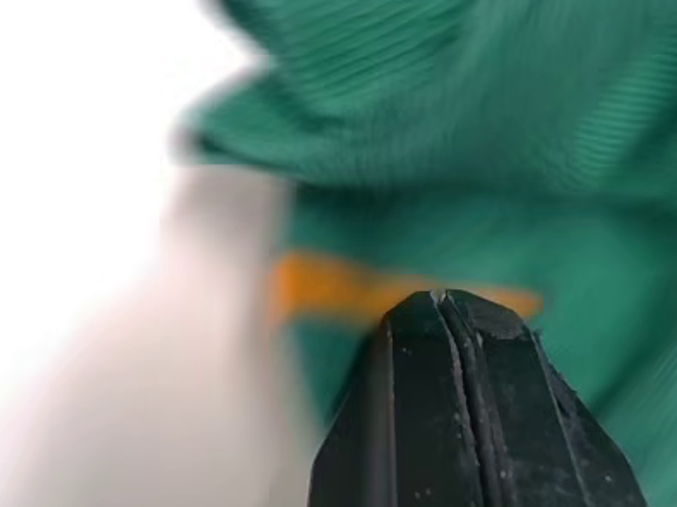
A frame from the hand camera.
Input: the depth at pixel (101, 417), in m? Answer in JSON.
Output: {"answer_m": 0.103}
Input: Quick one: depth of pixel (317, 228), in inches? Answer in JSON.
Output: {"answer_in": 3.8}
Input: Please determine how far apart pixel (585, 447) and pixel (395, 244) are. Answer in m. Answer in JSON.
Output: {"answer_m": 0.042}
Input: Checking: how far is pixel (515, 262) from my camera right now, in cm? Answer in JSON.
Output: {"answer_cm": 9.9}
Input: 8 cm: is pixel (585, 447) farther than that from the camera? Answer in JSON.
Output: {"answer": false}
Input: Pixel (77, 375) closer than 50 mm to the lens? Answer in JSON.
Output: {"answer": false}
